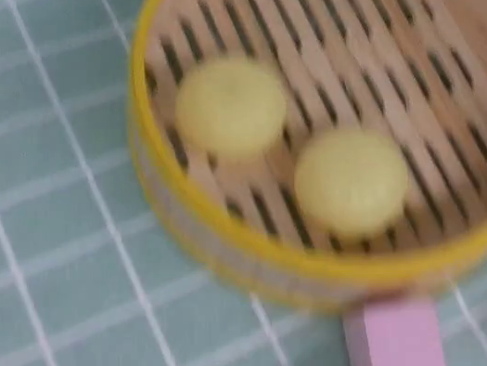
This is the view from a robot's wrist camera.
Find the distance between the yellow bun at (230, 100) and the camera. 403 mm
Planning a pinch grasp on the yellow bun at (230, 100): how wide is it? 55 mm
